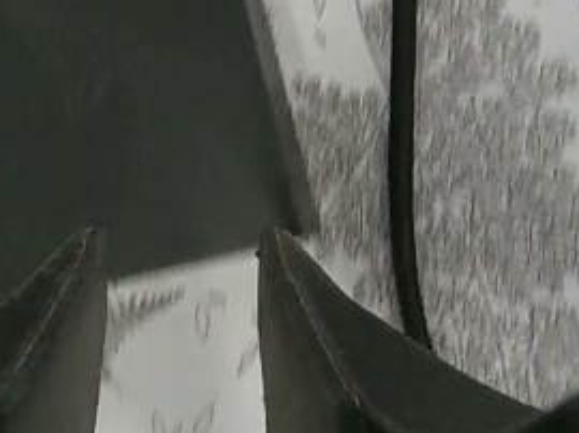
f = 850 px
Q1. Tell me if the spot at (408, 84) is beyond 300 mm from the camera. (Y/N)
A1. N

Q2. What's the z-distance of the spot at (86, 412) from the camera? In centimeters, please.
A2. 11.9

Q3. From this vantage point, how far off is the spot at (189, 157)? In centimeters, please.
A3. 22.1

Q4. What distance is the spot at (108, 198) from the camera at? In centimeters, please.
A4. 22.6

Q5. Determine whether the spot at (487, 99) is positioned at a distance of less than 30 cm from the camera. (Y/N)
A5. Y

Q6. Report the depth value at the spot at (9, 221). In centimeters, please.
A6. 23.3

